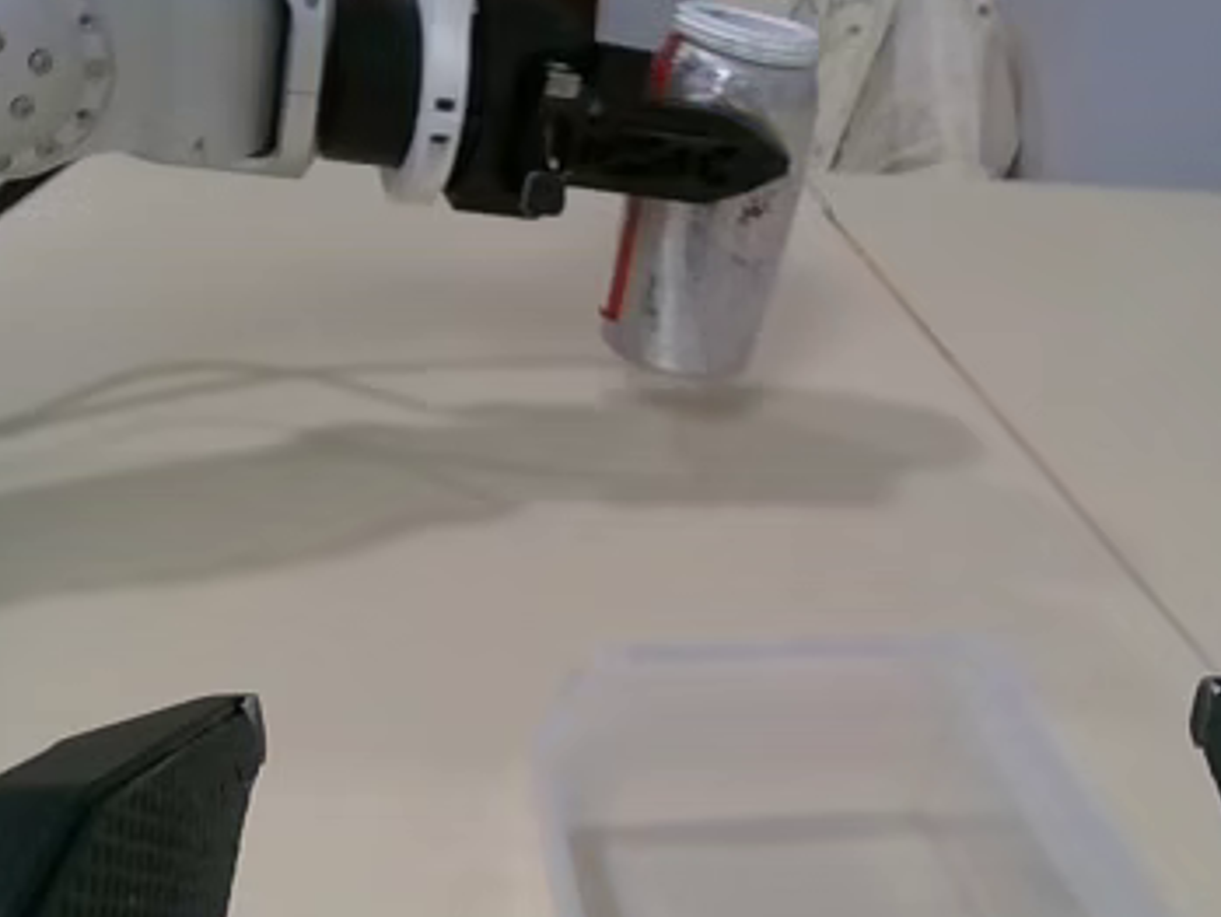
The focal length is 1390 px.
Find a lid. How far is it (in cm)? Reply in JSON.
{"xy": [757, 36], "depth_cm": 42.1}
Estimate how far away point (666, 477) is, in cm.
45.0
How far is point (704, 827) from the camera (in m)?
0.320
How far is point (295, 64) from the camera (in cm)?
36.2
